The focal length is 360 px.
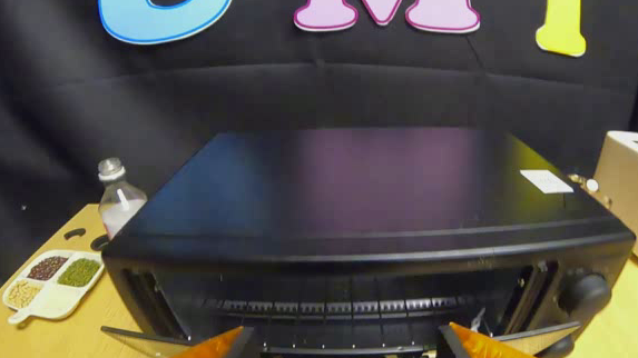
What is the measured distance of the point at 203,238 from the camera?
0.185 metres

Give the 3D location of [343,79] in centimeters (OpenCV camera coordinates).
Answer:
(4.4, -21.5, 66.3)

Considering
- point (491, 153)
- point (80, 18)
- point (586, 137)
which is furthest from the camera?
point (586, 137)

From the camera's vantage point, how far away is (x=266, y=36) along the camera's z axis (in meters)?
0.624

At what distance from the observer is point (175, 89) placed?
0.660 metres

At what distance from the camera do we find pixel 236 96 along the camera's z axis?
0.674m

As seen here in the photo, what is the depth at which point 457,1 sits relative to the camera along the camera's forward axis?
0.591 m

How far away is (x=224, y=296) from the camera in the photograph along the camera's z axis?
0.312m

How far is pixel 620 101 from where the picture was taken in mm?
680

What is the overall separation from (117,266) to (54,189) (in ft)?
2.397

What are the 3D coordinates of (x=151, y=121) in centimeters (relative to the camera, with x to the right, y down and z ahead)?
(-34.2, -13.5, 68.5)

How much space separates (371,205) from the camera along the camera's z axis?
0.678 feet

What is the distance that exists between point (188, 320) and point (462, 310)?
23.6 cm

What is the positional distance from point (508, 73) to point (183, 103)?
0.661 metres

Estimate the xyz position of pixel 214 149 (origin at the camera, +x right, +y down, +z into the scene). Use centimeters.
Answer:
(-9.2, -3.0, 31.2)

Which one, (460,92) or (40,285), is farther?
(460,92)

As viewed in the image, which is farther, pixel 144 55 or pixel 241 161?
pixel 144 55

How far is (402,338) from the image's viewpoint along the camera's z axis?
0.288 meters

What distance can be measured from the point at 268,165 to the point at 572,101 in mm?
767

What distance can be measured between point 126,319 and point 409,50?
0.669 m

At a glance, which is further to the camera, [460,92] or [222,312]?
[460,92]

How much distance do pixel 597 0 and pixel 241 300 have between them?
99.0 centimetres

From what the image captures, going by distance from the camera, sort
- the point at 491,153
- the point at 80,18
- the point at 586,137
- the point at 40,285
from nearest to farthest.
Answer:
the point at 491,153 < the point at 40,285 < the point at 80,18 < the point at 586,137
